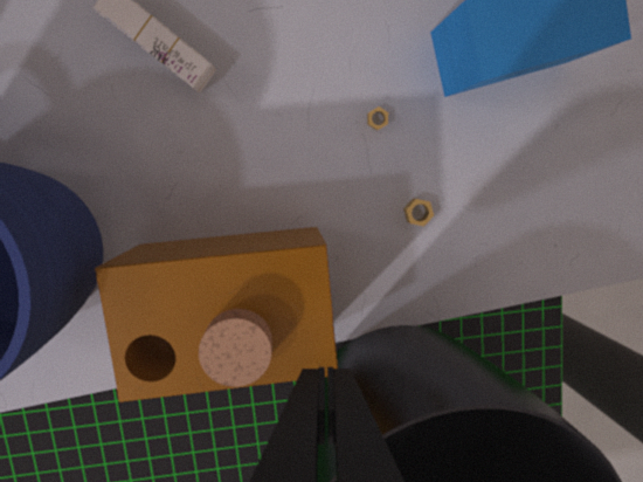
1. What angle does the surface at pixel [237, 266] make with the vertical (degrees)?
90 degrees
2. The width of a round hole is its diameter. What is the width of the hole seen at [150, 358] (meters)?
0.020 meters
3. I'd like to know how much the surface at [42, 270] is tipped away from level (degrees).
90 degrees
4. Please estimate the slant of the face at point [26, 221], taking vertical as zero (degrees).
0 degrees
